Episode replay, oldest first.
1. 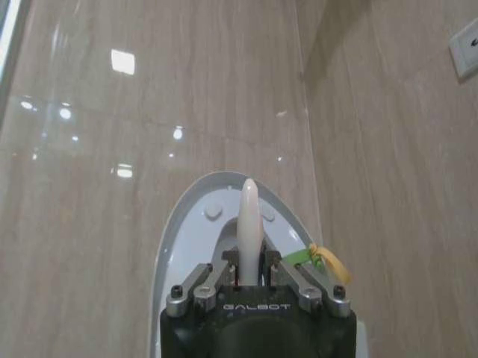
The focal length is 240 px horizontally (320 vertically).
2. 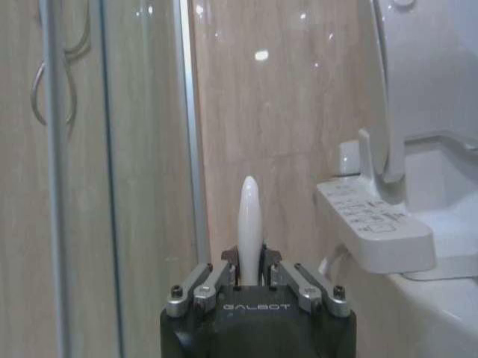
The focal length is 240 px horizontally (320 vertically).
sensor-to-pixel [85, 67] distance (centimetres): 87.2
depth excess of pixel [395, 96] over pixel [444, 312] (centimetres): 10.4
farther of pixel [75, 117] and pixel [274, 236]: pixel [75, 117]
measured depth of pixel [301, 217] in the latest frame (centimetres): 73.0
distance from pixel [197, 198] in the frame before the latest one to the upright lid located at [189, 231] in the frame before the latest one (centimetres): 7.7
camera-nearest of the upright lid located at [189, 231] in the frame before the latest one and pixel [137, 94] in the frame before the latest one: upright lid located at [189, 231] in the frame before the latest one
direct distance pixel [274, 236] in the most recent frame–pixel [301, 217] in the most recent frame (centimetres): 9.0
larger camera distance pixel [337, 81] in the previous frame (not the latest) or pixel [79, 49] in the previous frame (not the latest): pixel [337, 81] in the previous frame (not the latest)
